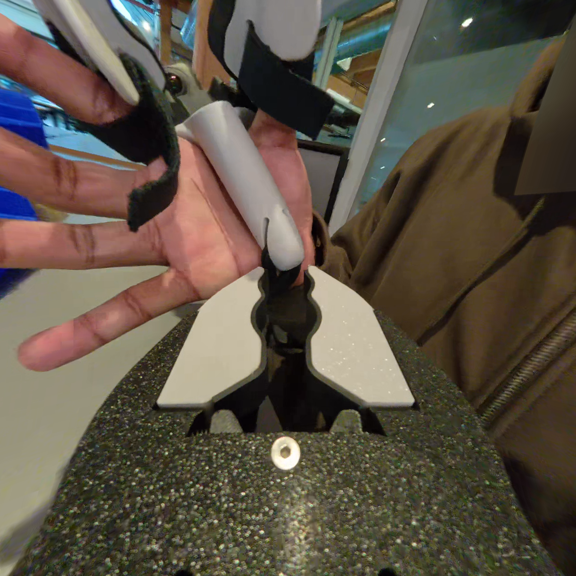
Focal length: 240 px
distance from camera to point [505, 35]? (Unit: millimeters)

1430 millimeters

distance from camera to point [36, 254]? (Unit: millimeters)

102 millimeters

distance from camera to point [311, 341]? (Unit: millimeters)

81 millimeters

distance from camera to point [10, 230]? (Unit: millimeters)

97 millimeters

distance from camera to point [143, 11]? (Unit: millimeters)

4477 millimeters

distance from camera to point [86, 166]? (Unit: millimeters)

113 millimeters

